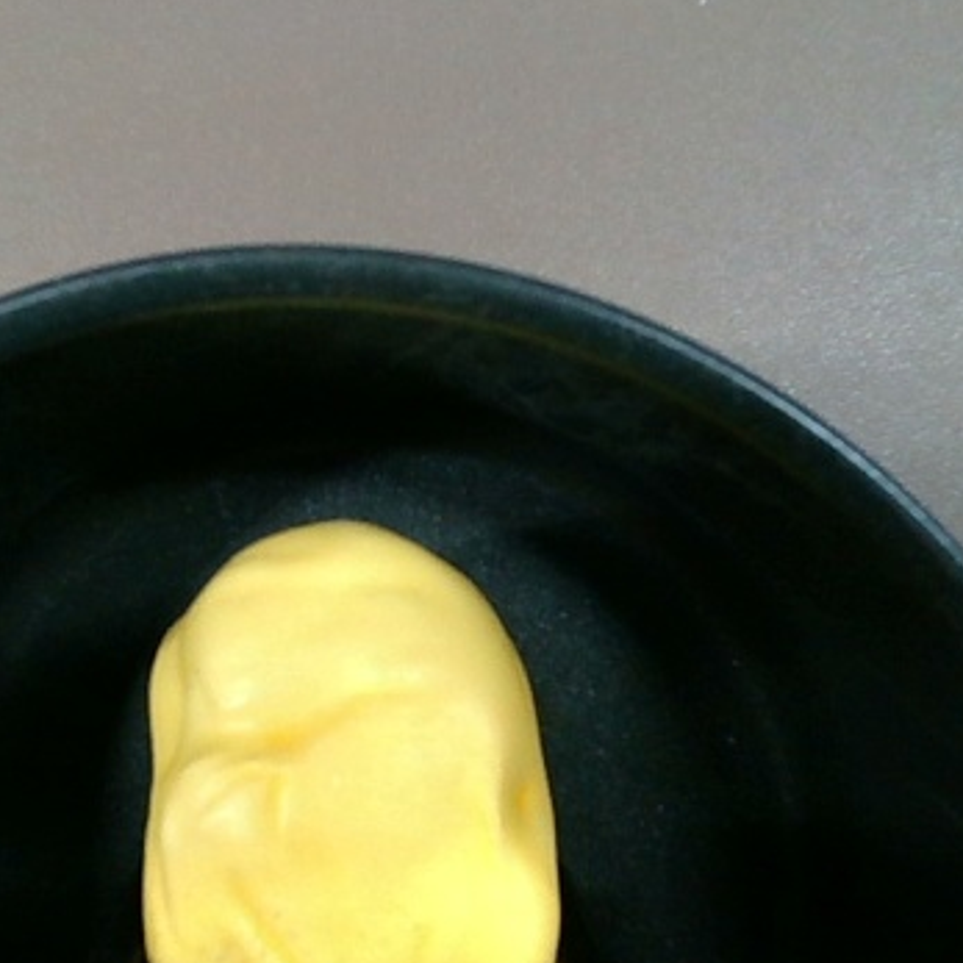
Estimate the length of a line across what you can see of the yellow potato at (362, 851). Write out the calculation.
Physical size ≈ 4.6 cm
Endpoints: (145, 851), (556, 851)
Apparent size = 556 - 145 = 411 px
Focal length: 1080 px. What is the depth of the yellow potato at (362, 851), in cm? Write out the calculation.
Depth = focal length · physical size / apparent size = 1080 · 4.6 / 411 = 12.1 cm
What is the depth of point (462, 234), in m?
0.188
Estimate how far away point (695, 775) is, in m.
0.182
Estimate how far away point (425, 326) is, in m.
0.104
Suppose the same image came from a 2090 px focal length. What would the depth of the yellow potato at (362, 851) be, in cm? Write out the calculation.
Depth = focal length · physical size / apparent size = 2090 · 4.6 / 411 = 23.4 cm
